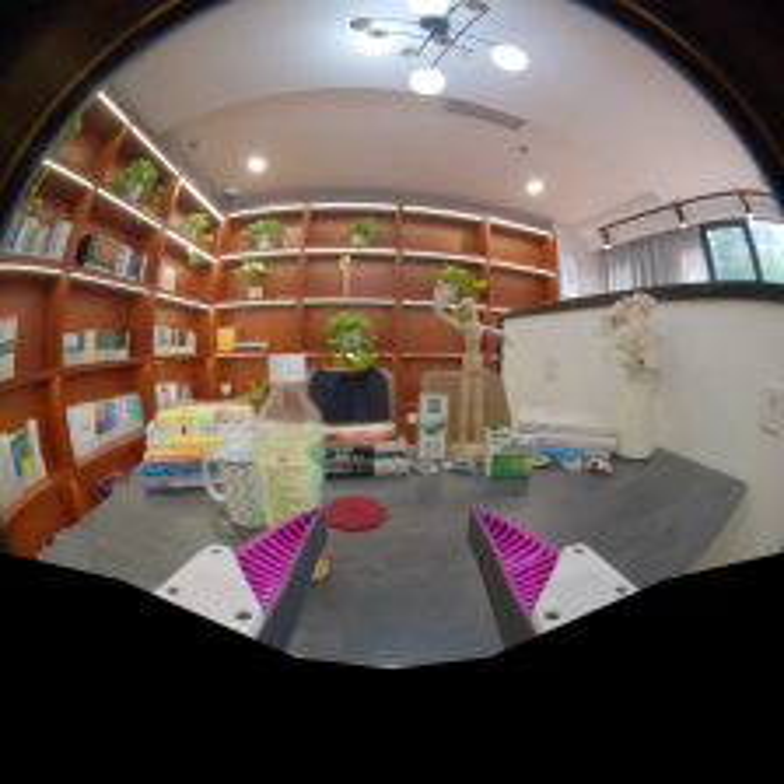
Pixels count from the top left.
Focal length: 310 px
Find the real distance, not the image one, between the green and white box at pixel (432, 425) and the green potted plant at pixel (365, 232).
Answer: Straight line: 87.4 inches.
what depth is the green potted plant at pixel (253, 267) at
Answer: Maybe 86.2 inches.
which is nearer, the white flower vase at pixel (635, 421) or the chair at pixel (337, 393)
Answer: The white flower vase.
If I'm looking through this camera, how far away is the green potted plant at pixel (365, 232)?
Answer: It's 90.8 inches away.
